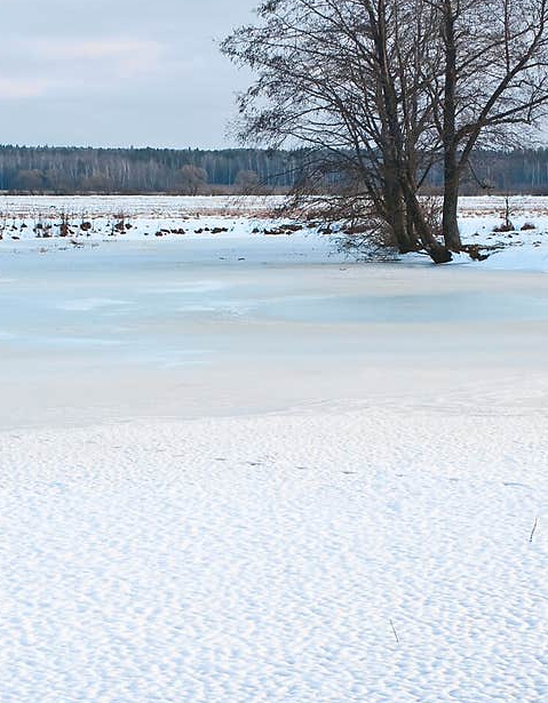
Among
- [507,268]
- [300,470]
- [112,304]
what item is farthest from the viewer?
[507,268]

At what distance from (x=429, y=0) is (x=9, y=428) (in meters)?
27.5

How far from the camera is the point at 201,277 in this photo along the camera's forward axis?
26.6 meters

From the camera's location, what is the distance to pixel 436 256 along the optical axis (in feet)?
109

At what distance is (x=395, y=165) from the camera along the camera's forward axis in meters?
34.2

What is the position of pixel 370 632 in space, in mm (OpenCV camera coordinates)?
(349, 1025, 4899)

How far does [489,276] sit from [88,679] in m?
24.2

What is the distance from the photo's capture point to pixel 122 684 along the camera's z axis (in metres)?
4.35

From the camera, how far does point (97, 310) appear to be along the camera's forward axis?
19330 mm

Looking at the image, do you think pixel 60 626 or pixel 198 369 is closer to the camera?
pixel 60 626

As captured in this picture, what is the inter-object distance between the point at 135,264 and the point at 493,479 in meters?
24.3

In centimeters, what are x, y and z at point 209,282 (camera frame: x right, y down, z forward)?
(-120, -128, 2491)

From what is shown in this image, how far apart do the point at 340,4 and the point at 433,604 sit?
100ft

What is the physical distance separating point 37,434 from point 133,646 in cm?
449

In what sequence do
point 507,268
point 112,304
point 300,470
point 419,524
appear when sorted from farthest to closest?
point 507,268 → point 112,304 → point 300,470 → point 419,524

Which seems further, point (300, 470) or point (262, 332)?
point (262, 332)

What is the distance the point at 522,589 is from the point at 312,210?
98.9ft

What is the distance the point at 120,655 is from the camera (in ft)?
15.2

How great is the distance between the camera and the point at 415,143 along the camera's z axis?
3466 cm

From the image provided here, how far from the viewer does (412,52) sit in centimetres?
3403

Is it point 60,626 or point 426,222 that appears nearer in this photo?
point 60,626

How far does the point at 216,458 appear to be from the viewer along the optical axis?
826cm

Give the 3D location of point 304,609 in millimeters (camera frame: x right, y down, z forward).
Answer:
(118, 997, 5175)
